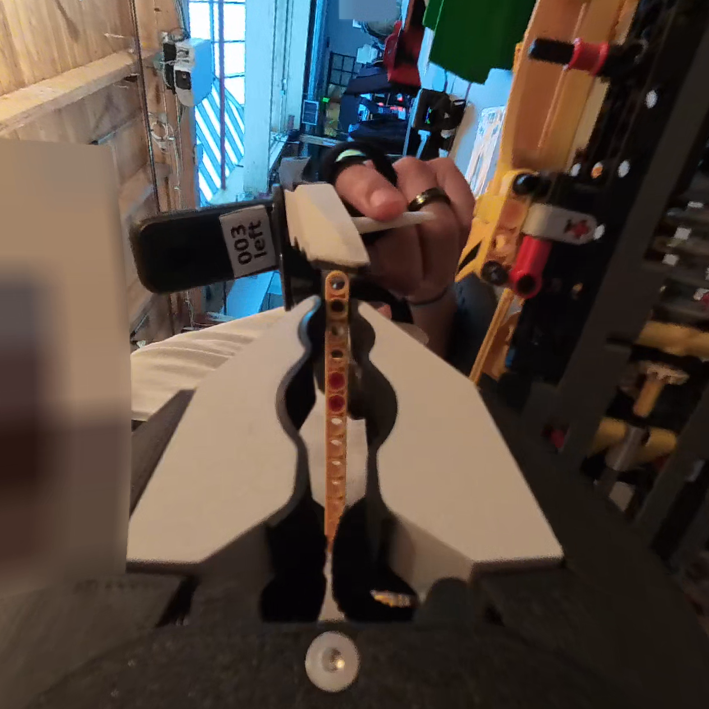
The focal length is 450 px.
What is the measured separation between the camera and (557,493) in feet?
0.24

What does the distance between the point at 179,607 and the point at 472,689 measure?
0.04 meters

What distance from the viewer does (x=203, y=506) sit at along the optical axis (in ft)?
0.23

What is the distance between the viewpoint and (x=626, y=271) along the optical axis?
0.12 m

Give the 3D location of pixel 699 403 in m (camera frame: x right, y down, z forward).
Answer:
(0.102, 0.014, 0.137)

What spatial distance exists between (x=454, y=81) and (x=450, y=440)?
1.00 m

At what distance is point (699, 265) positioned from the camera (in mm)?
129

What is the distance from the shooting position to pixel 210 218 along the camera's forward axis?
0.26 meters

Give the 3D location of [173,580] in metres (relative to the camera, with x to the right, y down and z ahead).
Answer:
(-0.025, 0.031, 0.061)

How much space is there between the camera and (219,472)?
0.251ft

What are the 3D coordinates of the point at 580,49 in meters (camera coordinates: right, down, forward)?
(0.056, -0.076, 0.113)

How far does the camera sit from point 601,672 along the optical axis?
0.05m

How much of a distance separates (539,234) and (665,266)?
0.124ft

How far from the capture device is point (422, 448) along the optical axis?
8.2 centimetres

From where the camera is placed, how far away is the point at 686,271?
12.9 cm
